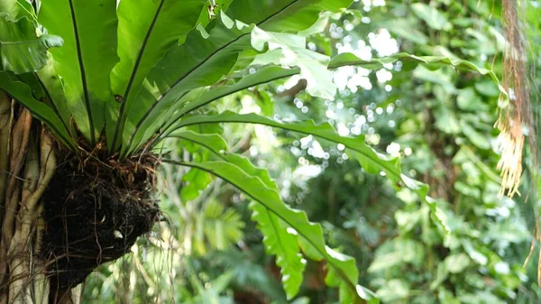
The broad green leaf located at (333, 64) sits 1.95 m from the camera.
